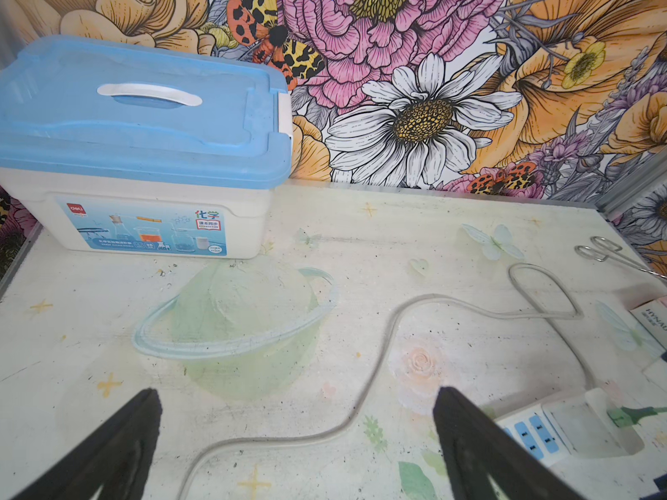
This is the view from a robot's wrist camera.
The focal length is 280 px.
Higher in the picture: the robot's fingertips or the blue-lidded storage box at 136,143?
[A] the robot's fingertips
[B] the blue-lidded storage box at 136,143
[B] the blue-lidded storage box at 136,143
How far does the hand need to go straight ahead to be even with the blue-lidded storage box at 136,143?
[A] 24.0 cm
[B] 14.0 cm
[A] 24.0 cm
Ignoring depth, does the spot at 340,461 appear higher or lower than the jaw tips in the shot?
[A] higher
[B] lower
[B] lower
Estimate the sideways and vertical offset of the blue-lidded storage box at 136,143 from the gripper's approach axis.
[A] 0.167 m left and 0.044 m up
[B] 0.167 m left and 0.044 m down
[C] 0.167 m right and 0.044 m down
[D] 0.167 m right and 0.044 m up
[A] 0.167 m left and 0.044 m up
